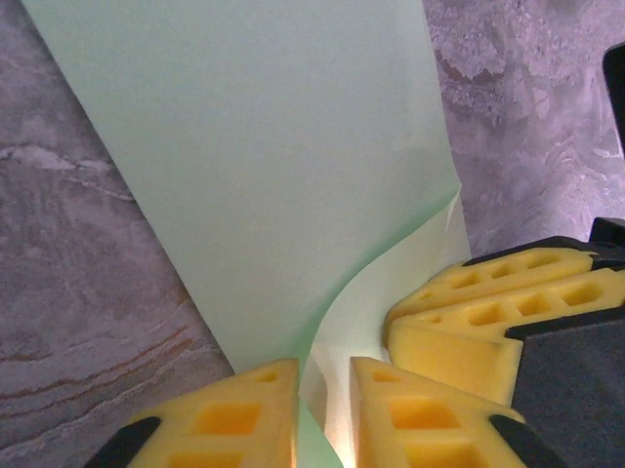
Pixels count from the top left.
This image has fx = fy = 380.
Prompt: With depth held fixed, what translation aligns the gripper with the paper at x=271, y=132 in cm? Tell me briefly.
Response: Move the gripper 1.3 centimeters left and 5.4 centimeters up.

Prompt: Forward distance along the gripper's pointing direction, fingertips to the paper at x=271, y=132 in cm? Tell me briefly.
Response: 2.5 centimeters forward.

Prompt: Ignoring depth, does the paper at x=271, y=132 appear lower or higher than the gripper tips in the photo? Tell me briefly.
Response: In the photo, the paper at x=271, y=132 appears higher than the gripper tips.

